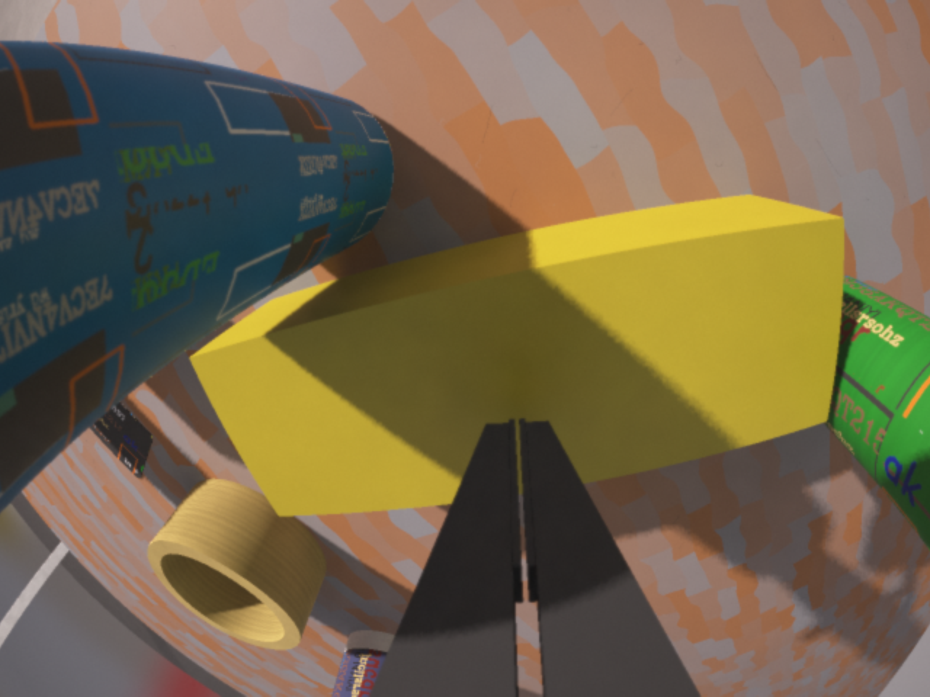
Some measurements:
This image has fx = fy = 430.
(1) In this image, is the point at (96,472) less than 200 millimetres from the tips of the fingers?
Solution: no
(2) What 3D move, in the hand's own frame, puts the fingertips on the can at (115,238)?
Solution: Measured from the fingertips in the gripper frame, the can at (115,238) lies 40 millimetres left, 59 millimetres up and 44 millimetres back.
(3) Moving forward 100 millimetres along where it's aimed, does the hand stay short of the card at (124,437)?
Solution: no
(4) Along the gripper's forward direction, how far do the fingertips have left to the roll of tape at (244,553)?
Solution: Looking down the gripper's axis, the fingertips are behind the roll of tape at (244,553) by 22 millimetres.
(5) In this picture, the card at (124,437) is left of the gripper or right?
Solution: To reach the card at (124,437), the hand has to go left.
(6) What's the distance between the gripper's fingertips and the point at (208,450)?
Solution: The point at (208,450) sits 179 millimetres from the gripper's fingertips.
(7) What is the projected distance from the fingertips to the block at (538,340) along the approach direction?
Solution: The fingertips would draw level with the block at (538,340) after a forward move of 10 millimetres.
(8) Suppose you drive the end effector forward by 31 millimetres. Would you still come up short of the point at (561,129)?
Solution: yes
